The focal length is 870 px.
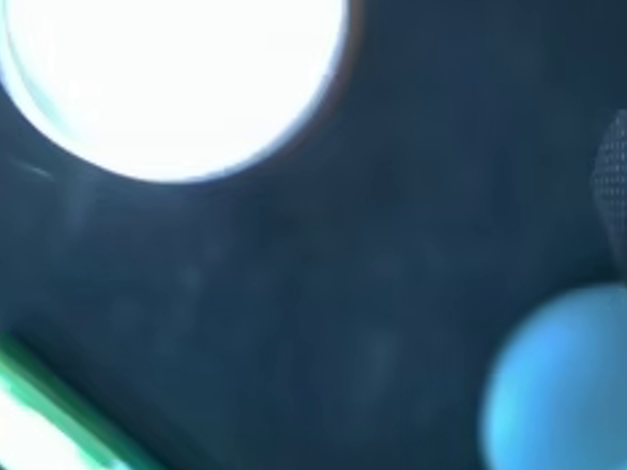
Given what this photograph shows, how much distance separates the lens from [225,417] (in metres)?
0.252

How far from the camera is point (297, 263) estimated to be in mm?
239

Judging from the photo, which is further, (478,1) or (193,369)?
(193,369)

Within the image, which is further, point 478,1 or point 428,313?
point 428,313

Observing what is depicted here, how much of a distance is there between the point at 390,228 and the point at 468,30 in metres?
0.055

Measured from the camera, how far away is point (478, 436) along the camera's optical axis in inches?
9.94

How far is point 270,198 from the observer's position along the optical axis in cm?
23.5

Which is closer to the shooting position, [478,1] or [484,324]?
[478,1]

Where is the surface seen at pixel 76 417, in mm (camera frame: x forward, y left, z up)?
(244, 68, -52)

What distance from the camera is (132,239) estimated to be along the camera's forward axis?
0.781 feet

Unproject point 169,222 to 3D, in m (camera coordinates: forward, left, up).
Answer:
(0.237, 0.040, 0.003)

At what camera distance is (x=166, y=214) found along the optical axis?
0.236 meters

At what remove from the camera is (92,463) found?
0.242m

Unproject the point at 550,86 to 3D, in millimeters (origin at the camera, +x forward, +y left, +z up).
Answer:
(227, -60, 38)

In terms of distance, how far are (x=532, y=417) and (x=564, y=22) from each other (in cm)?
9.7

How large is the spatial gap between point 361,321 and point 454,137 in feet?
0.184

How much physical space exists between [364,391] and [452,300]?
0.036 m

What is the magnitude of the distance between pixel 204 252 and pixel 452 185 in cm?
6.9

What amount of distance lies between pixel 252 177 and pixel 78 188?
0.048 m

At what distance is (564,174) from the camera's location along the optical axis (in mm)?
233

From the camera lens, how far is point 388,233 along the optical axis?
23.7 centimetres
